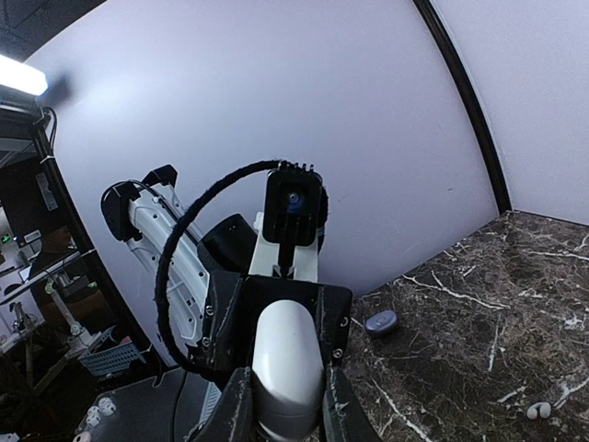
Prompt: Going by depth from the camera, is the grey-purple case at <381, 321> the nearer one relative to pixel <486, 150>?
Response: yes

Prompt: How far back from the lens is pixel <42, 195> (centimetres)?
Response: 72.0 cm

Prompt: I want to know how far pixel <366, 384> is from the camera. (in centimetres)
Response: 41.9 cm

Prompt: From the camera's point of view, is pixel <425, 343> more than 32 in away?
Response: no

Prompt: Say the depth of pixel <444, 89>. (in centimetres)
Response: 68.2 cm

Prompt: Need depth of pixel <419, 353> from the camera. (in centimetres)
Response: 42.8 cm

